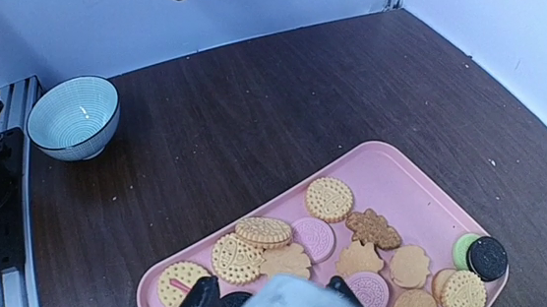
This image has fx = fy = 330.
If I push the pink tray at pixel (386, 183) from its right side, will it move away from the centre or toward the centre of the photo?
Options: away from the centre | toward the centre
Answer: toward the centre
Is the round golden cookie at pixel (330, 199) in the direction the gripper goes when it moves right in the camera image?
Options: no | yes
Answer: yes
